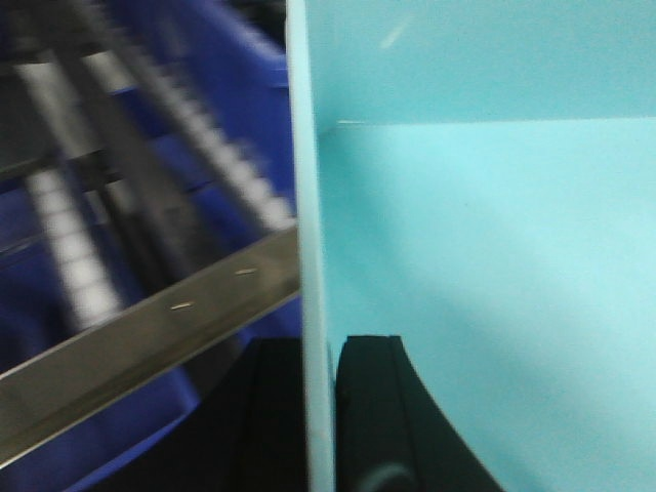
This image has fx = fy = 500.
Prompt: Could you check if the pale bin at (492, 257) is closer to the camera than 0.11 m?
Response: no

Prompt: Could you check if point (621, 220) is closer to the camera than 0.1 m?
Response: no

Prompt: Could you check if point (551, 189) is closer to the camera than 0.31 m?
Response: yes

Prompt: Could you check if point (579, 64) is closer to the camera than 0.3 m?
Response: yes

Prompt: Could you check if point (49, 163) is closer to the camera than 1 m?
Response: yes

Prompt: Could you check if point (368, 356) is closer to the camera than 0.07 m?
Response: no

